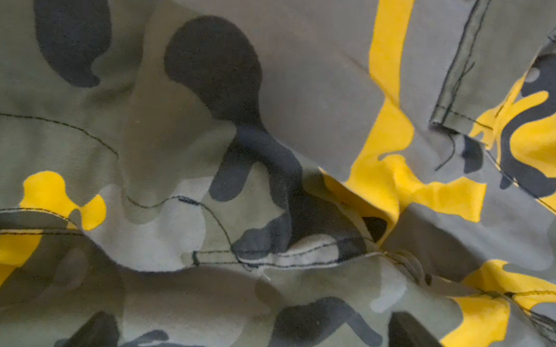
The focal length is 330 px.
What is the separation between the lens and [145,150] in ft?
0.359

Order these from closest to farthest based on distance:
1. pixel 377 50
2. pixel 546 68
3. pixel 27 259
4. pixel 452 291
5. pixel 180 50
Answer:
pixel 180 50 < pixel 377 50 < pixel 27 259 < pixel 546 68 < pixel 452 291

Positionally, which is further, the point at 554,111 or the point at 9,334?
the point at 554,111

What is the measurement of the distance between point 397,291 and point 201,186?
9.7 centimetres

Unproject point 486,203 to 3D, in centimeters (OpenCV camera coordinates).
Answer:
(11.5, 1.4, 19.5)

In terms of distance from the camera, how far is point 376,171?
0.156 metres

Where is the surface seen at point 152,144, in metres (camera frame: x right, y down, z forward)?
(-0.043, -0.009, 0.108)

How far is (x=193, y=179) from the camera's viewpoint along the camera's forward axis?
0.424ft

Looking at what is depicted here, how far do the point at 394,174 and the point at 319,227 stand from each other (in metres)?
0.050

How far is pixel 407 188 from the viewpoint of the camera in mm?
201

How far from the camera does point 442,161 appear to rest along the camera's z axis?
6.27 inches

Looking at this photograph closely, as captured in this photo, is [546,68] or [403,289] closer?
[403,289]

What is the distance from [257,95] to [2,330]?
0.133 m

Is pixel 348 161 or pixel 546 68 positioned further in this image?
pixel 546 68

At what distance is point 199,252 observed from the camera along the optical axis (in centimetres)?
15.3

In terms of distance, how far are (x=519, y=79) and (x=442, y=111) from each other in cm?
4.5

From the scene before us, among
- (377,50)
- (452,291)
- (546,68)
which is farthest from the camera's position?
(452,291)

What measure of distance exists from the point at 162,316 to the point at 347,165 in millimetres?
98

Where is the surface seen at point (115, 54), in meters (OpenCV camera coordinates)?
(-0.060, -0.041, 0.114)

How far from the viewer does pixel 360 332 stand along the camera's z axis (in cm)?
18.0

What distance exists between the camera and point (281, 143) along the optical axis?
0.138m

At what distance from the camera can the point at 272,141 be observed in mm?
143

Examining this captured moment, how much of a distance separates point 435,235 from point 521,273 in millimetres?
66
